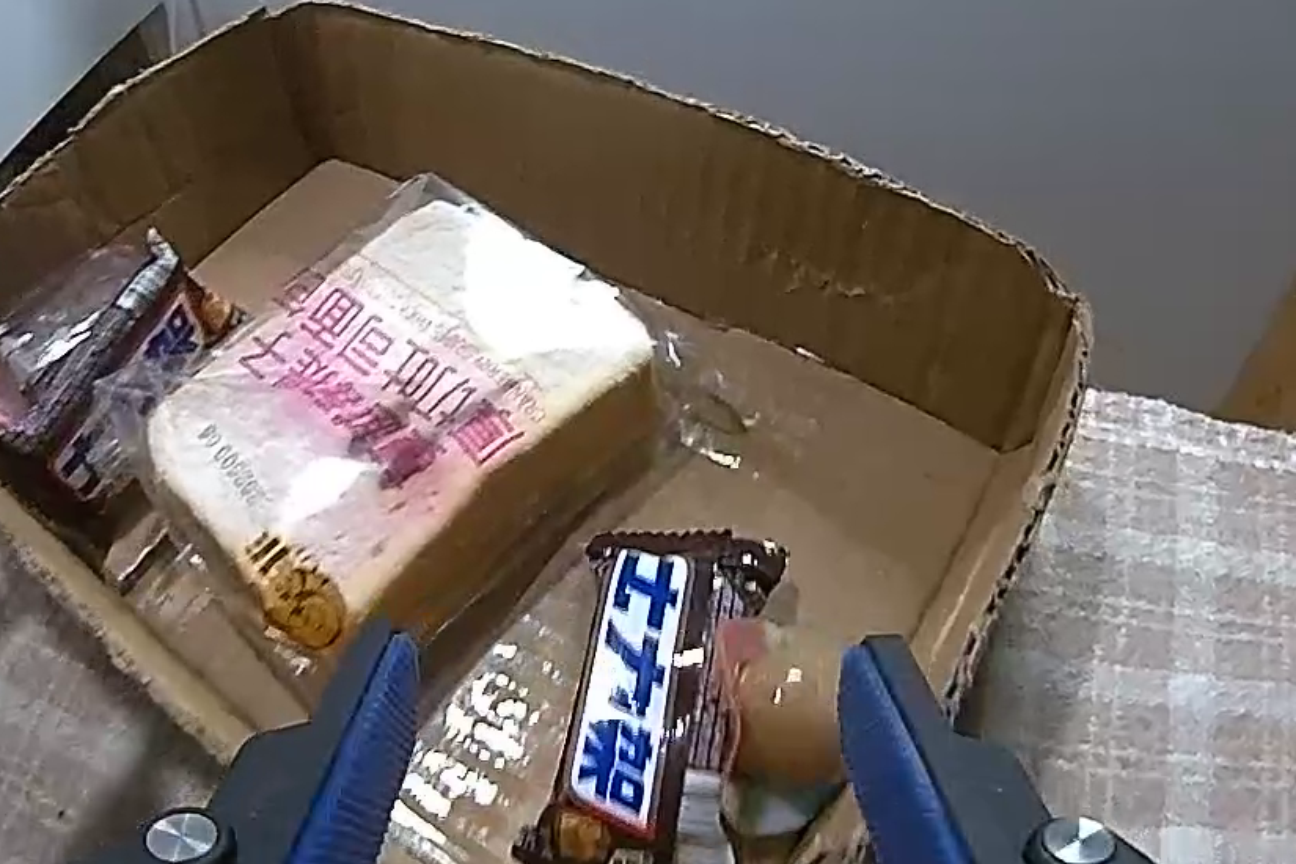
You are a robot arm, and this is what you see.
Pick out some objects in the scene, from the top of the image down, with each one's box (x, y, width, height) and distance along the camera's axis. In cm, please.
packaged bread: [143, 179, 518, 476], 20.2 cm
brown egg: [729, 625, 115, 164], 17.0 cm

